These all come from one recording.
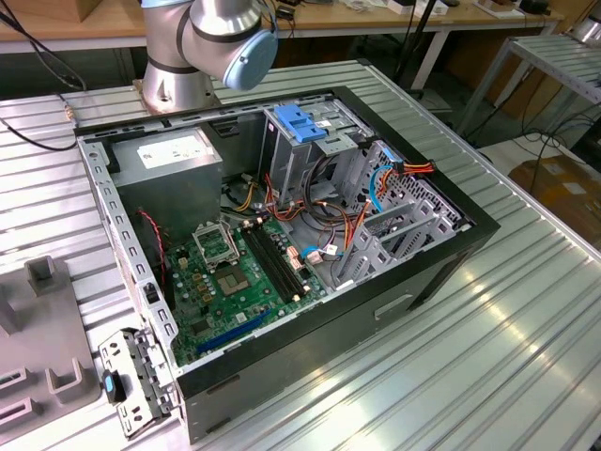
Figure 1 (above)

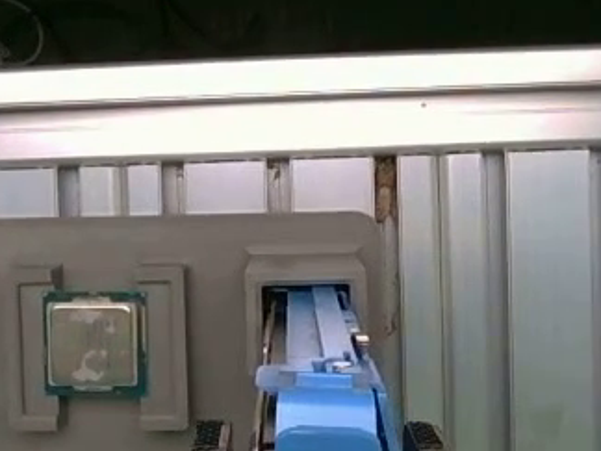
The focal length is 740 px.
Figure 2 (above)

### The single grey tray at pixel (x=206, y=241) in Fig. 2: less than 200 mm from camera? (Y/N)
N

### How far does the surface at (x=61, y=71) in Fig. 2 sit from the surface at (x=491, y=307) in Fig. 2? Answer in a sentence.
The real-world distance between the surface at (x=491, y=307) in Fig. 2 and the surface at (x=61, y=71) in Fig. 2 is approximately 184 mm.

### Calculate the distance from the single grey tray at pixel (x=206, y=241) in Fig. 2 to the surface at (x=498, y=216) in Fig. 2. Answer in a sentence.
The vector from the single grey tray at pixel (x=206, y=241) in Fig. 2 to the surface at (x=498, y=216) in Fig. 2 has a length of 109 mm.

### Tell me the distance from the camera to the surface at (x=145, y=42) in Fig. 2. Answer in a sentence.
The camera is separated from the surface at (x=145, y=42) in Fig. 2 by 1084 mm.

